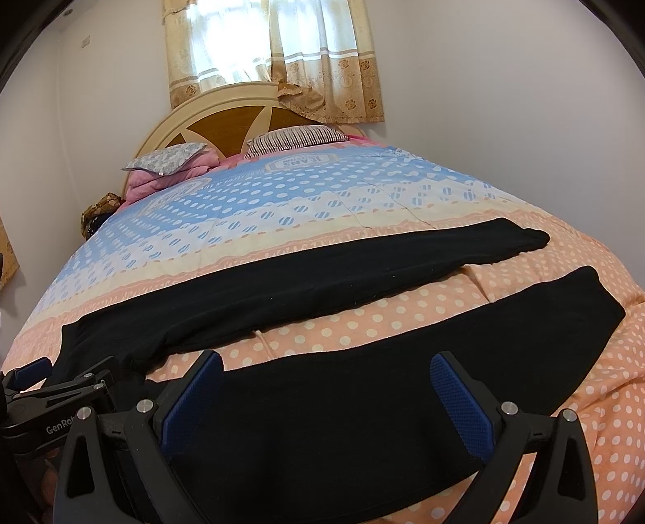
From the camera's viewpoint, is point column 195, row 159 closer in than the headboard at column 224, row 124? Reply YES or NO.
YES
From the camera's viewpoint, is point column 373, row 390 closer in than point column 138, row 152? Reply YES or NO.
YES
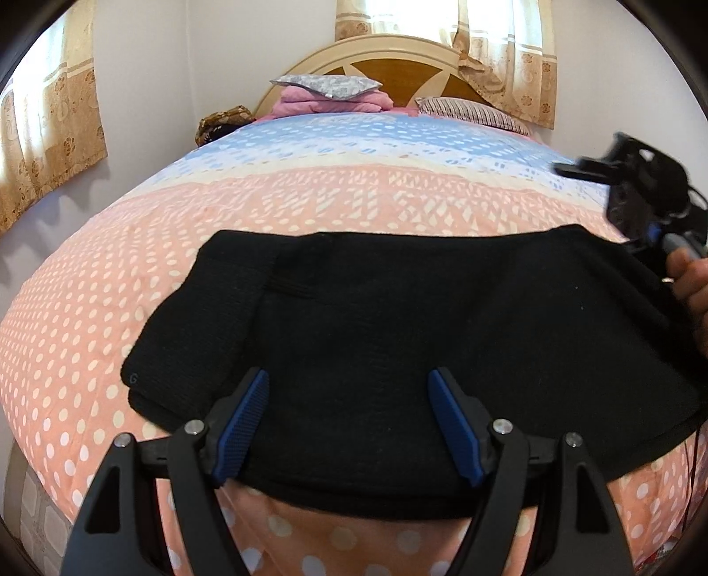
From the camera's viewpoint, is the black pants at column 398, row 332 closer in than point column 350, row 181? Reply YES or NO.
YES
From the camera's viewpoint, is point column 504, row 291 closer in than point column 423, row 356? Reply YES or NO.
NO
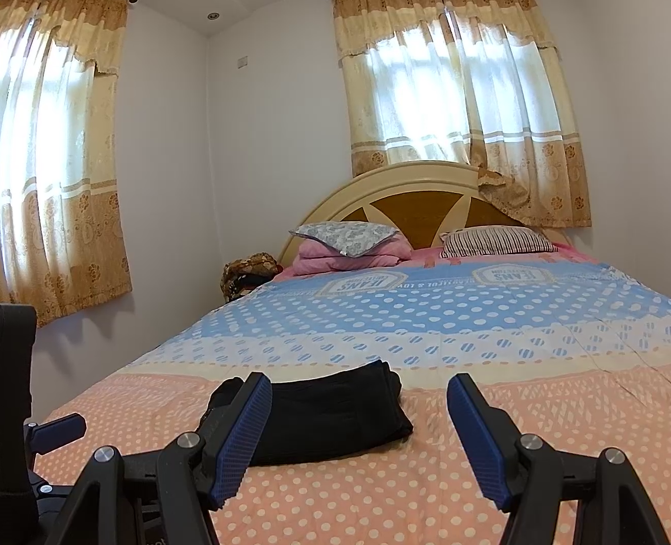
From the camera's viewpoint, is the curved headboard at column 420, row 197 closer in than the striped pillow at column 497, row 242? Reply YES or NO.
NO
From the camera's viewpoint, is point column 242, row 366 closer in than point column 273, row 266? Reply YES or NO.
YES
